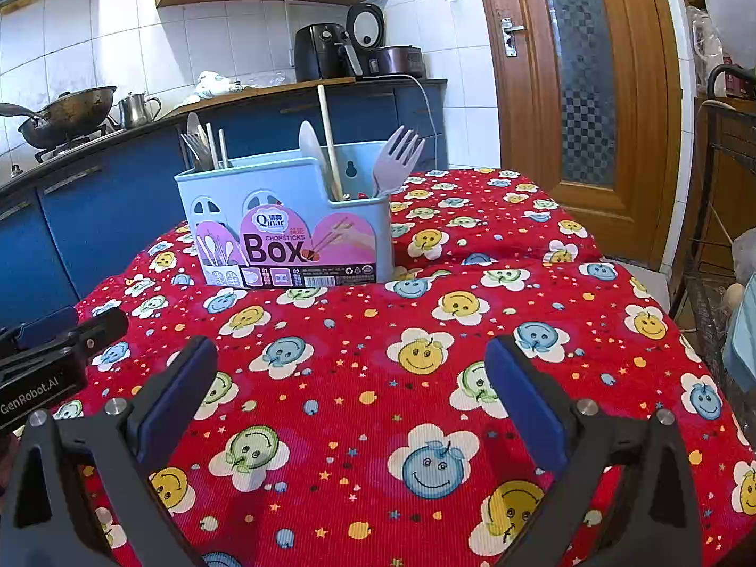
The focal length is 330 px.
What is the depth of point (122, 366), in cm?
19.8
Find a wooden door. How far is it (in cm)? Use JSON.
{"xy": [569, 51], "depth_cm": 91.8}
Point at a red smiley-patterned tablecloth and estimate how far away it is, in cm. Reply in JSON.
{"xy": [402, 328], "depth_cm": 20.5}
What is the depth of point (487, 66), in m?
1.221
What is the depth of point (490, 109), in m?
1.317
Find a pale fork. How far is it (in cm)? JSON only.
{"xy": [396, 159], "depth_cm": 21.9}
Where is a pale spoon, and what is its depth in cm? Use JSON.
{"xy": [311, 149], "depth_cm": 26.5}
